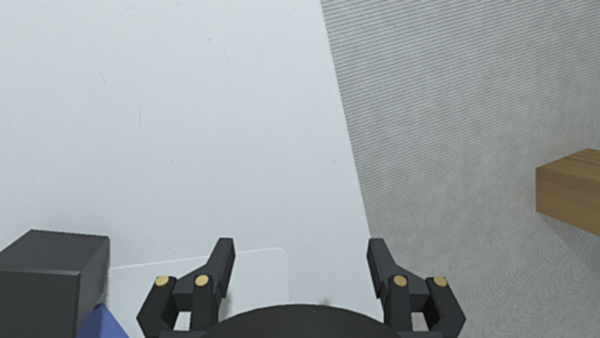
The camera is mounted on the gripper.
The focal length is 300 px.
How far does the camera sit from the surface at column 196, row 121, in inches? Somewhere near 6.7 in.
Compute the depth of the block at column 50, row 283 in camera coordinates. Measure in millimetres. Depth: 137 mm.
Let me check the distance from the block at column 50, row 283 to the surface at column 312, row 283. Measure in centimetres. About 15.3 cm, straight-line.
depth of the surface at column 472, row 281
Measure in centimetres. Estimated at 160.0 cm.
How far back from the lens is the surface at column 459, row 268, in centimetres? Somewhere near 155.5 cm.
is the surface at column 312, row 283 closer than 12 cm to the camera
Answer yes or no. No
